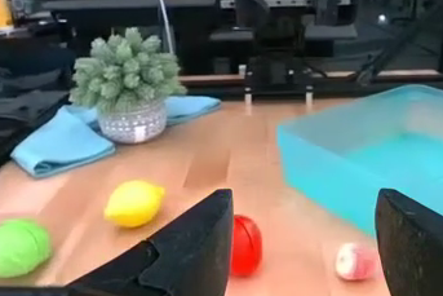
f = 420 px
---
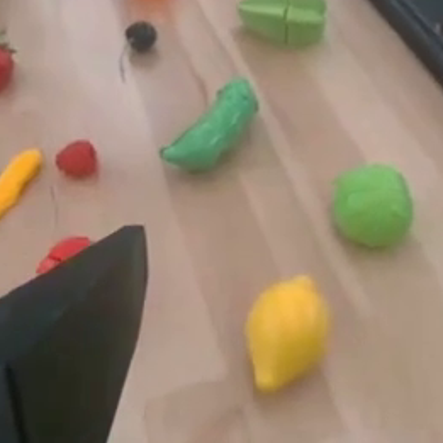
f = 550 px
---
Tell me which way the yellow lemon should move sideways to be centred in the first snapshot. right
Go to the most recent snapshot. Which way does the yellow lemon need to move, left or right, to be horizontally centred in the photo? left
